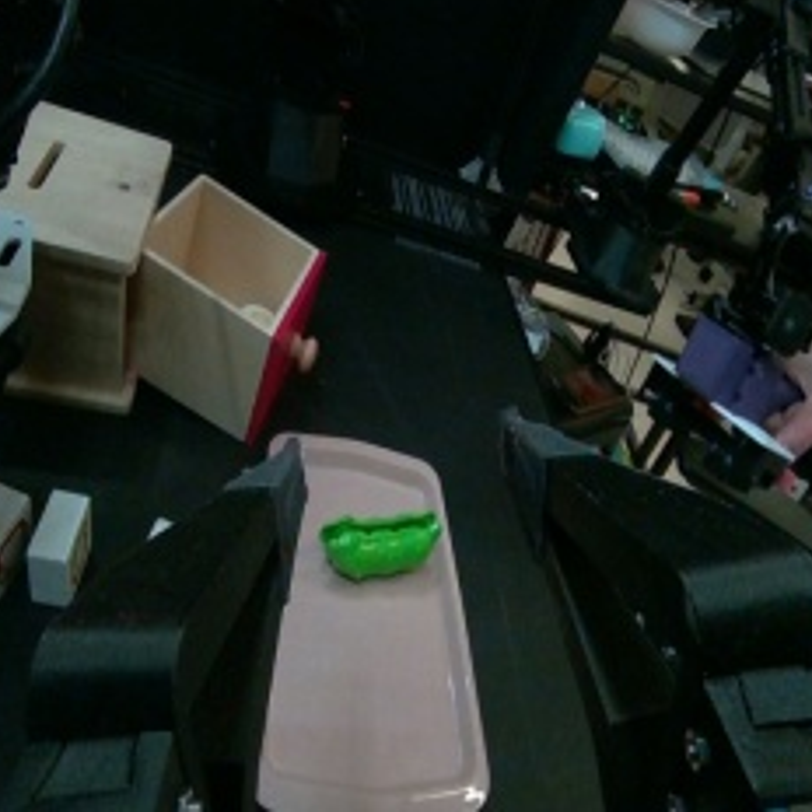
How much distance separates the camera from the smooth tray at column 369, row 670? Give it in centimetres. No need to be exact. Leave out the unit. 36
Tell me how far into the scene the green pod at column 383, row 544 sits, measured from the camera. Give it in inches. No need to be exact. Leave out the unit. 15
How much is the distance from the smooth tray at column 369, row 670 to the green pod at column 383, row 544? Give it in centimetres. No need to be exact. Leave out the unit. 6
